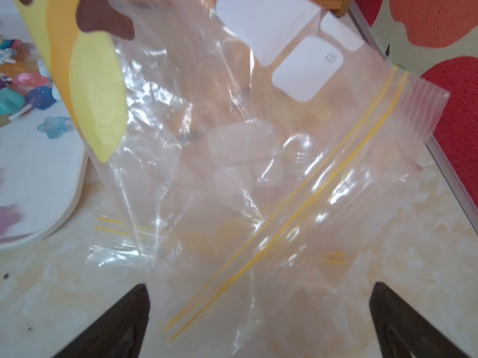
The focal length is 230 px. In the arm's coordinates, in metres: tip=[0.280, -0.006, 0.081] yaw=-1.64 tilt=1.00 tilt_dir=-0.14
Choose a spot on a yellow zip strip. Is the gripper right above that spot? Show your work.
Yellow zip strip: pixel (180, 316)
Spot straight below the gripper: (247, 303)
Gap right in the picture ≈ -0.045 m
Gap up in the picture ≈ -0.008 m
Picture right, in the arm's axes = (cos(yaw), sin(yaw)) = (cos(-1.64), sin(-1.64)) = (-0.069, -0.998)
Picture up, in the arm's axes = (-sin(yaw), cos(yaw)) = (0.998, -0.069)
Move = gap right × picture right + gap up × picture up = -0.045 × (-0.069, -0.998) + (-0.008) × (0.998, -0.069) = (-0.005, 0.045) m
Goal = tip + move = (0.280, -0.006) + (-0.005, 0.045) = (0.275, 0.039) m
Length of the move = √((-0.005)² + 0.045²) = 0.045 m
Lined up (within 0.02 m)? 0.045 ≥ 0.02, so no
